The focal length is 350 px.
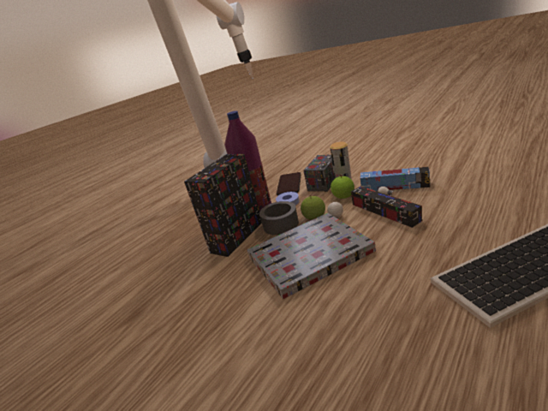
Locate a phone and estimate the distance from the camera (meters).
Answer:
(288, 183), 1.195 meters

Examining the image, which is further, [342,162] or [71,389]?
[342,162]

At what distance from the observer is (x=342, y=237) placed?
813mm

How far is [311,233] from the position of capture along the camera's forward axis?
0.858 metres

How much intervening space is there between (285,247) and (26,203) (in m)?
1.475

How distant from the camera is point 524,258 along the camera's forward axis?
64.7 cm

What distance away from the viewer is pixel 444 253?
0.732 metres

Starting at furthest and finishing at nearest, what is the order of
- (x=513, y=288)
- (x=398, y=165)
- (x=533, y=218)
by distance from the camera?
1. (x=398, y=165)
2. (x=533, y=218)
3. (x=513, y=288)

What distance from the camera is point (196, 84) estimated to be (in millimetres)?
1032

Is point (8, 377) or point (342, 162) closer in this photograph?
point (8, 377)

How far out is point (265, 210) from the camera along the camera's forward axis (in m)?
0.973

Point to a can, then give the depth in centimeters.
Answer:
(341, 159), 105.3 centimeters

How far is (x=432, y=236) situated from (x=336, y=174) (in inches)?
14.82

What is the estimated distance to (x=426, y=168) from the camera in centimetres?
98.6

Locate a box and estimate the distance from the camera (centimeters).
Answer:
[396,179], 99.7 centimeters

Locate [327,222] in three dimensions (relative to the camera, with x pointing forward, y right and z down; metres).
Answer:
(0.887, 0.135, 0.042)

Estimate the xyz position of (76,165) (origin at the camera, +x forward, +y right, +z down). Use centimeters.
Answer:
(213.2, -120.0, -24.2)

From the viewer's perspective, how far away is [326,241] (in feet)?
2.664

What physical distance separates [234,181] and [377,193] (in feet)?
1.232

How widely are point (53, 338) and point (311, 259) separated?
0.585 m
